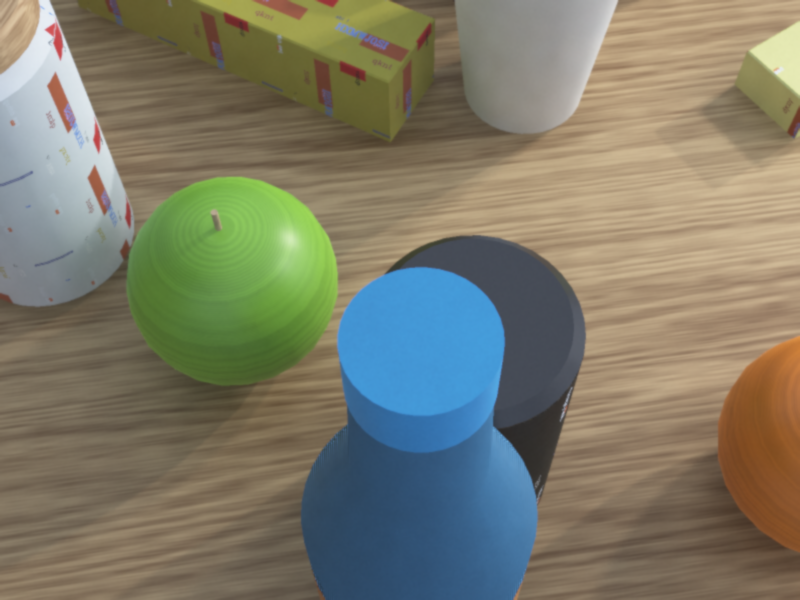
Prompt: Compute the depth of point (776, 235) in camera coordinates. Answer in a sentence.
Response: Point (776, 235) lies at roughly 479 mm from the camera.

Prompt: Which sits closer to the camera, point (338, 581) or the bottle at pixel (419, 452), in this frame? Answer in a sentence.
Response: Of the two, point (338, 581) and the bottle at pixel (419, 452), the one nearest the camera is the bottle at pixel (419, 452).

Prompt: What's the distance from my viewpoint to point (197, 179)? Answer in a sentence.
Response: Seen from the camera, point (197, 179) lies at a depth of 498 mm.

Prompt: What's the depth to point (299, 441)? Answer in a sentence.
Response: From the lens, point (299, 441) is about 434 mm away.

